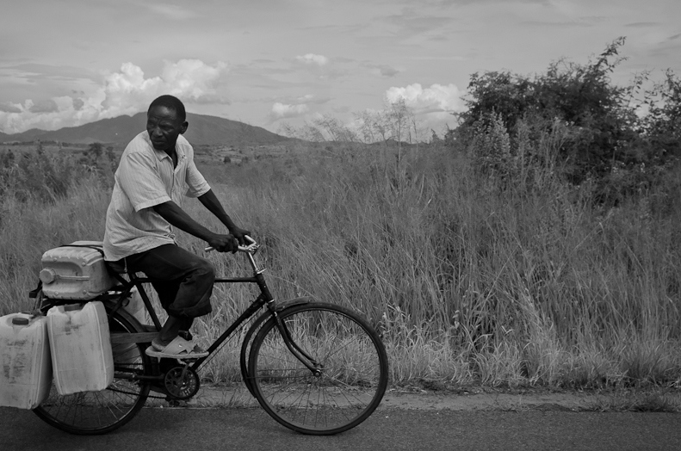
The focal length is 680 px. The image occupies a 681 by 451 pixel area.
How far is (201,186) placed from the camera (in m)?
4.58

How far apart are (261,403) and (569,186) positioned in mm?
5800

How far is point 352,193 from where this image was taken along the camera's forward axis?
7.69 metres

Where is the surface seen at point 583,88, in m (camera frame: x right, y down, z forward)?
(4.09, -2.31, 11.43)

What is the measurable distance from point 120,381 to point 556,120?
19.5 ft

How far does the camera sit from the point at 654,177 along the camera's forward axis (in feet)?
32.9

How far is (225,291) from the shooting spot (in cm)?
639

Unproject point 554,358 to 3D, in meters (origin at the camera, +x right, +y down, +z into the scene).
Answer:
(1.64, 1.02, 5.18)

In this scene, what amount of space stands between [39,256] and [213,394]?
3.63 metres

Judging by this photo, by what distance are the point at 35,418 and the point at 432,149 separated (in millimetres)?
5552

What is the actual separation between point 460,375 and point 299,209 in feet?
10.9

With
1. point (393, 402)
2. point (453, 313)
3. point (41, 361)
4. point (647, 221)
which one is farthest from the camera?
point (647, 221)

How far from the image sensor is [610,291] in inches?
239

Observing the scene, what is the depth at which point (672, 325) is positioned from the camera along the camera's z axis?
19.5 feet

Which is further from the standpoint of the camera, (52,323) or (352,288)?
(352,288)

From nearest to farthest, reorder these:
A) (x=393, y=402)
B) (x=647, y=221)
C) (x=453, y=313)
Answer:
1. (x=393, y=402)
2. (x=453, y=313)
3. (x=647, y=221)

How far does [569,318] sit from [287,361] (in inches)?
107

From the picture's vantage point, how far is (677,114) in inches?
473

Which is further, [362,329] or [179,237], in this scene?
[179,237]

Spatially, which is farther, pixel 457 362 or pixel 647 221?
pixel 647 221

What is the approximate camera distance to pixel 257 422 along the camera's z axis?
4.44 metres

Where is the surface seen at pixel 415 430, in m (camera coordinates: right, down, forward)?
(0.47, 1.29, 4.27)

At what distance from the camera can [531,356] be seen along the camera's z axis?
536cm
